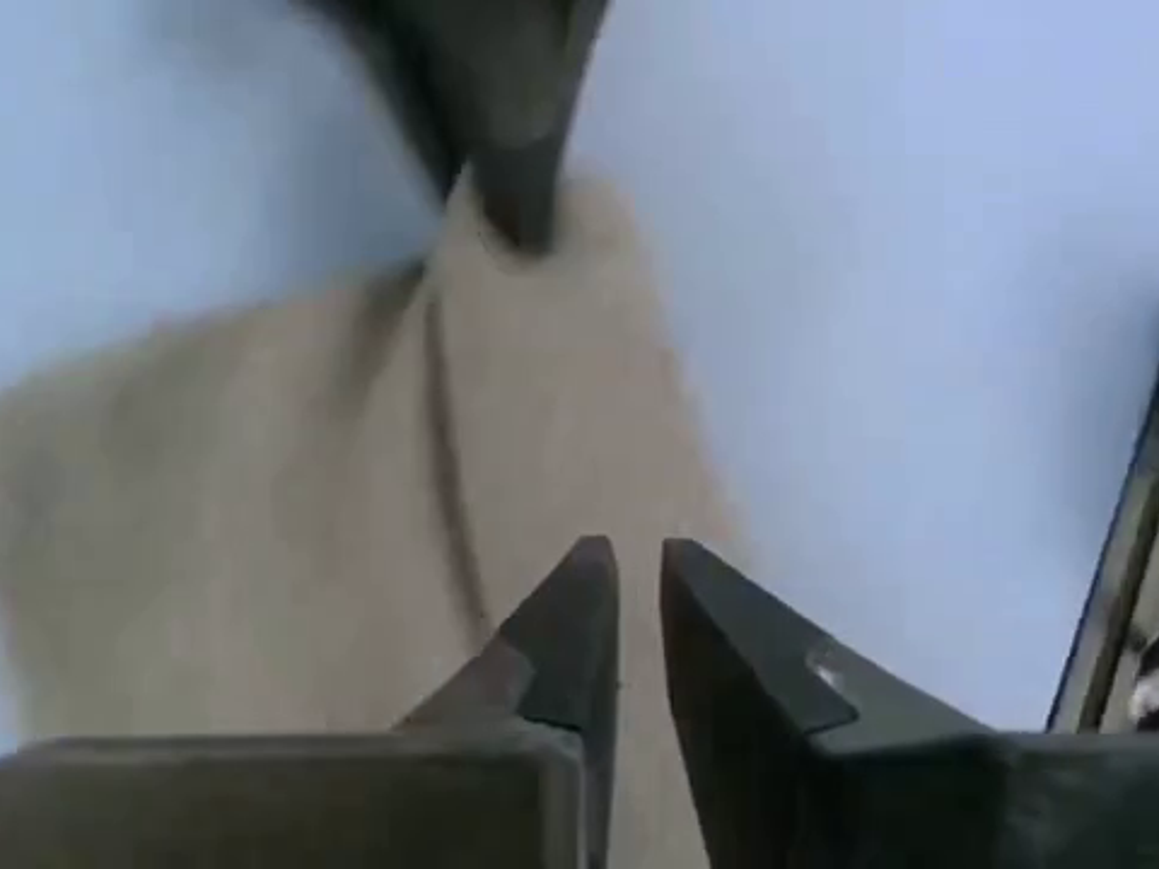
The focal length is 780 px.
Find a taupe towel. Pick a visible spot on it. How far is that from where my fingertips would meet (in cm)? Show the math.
Where the fingertips would meet: pixel (637, 579), depth ~ 11.0 cm
Taupe towel: pixel (377, 491), depth ~ 19.4 cm
Forward = object depth - fingertip depth = 19.4 - 11.0 = 8.4 cm
Right of the fingertips ~ -5.6 cm
Down from the fingertips ~ -0.7 cm
Distance = sqrt(forward**2 + right**2 + down**2) = sqrt(8.4**2 + (-5.6)**2 + (-0.7)**2) = 10.1 cm
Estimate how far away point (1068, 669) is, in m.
0.22
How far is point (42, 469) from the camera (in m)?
0.18
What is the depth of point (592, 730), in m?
0.06
